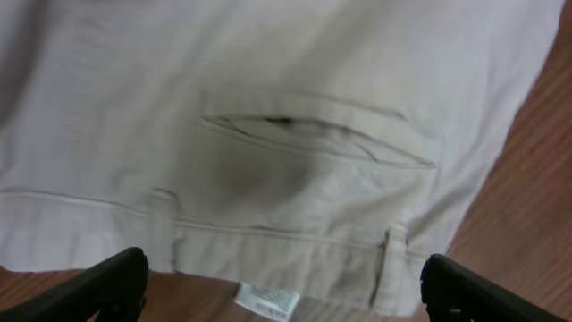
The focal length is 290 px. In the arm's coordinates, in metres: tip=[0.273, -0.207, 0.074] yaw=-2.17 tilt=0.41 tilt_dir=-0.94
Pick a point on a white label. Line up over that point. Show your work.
White label: pixel (271, 302)
Spot straight below the gripper: (265, 207)
Gap right in the image ≈ 0.003 m
Gap up in the image ≈ -0.062 m
Image right, in the arm's axes = (cos(yaw), sin(yaw)) = (cos(-2.17), sin(-2.17)) = (-0.564, -0.826)
Image up, in the arm's axes = (-sin(yaw), cos(yaw)) = (0.826, -0.564)
Move = gap right × image right + gap up × image up = 0.003 × (-0.564, -0.826) + (-0.062) × (0.826, -0.564) = (-0.053, 0.032) m
Target = tip + move = (0.273, -0.207) + (-0.053, 0.032) = (0.220, -0.175) m
Distance to move = √((-0.053)² + 0.032²) = 0.062 m
Lined up before the move (within 0.02 m)? 0.062 ≥ 0.02, so no
